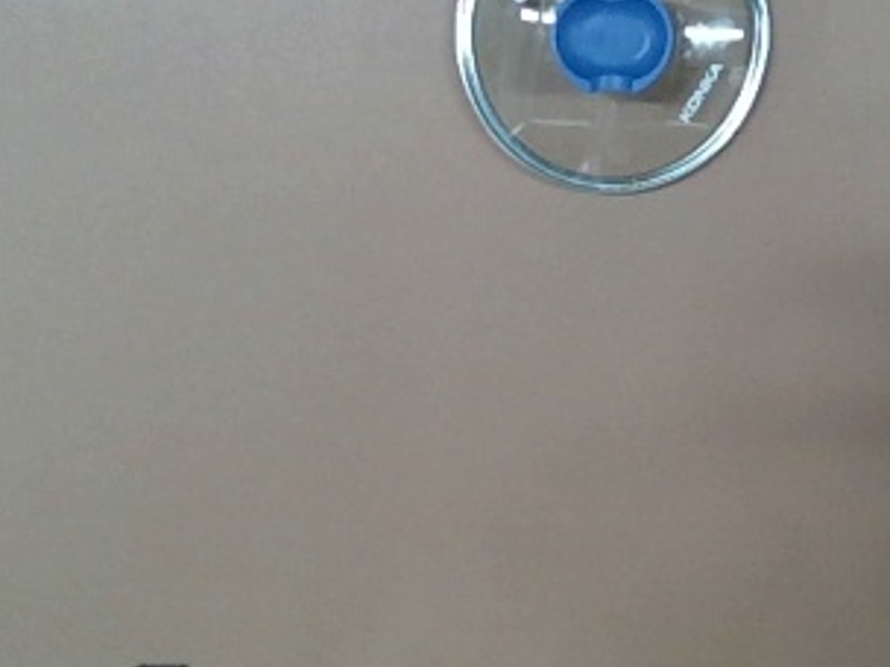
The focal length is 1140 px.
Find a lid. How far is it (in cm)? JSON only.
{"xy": [613, 1], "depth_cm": 57.0}
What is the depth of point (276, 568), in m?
0.71
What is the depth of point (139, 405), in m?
0.69
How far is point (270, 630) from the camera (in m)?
0.72
